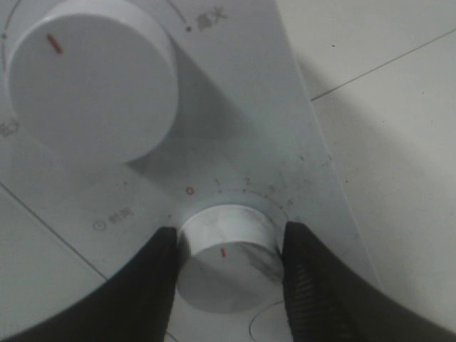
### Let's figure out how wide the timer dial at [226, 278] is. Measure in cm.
3.1 centimetres

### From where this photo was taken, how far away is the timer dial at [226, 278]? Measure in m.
0.113 metres

